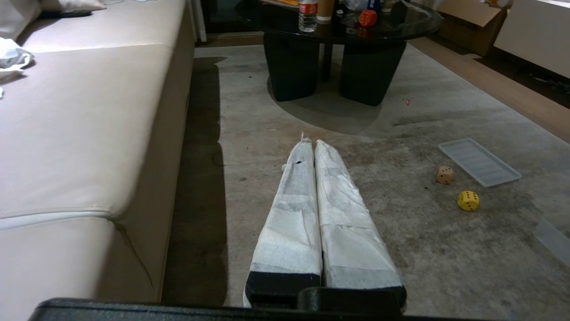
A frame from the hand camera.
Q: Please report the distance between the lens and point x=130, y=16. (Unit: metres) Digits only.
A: 1.209
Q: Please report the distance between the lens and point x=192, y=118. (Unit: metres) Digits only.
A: 1.407
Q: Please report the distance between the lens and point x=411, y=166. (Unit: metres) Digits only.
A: 1.163
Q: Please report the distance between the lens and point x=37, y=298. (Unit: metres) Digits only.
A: 0.313
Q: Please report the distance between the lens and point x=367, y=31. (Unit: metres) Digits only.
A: 1.094
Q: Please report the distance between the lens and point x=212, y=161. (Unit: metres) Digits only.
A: 1.166
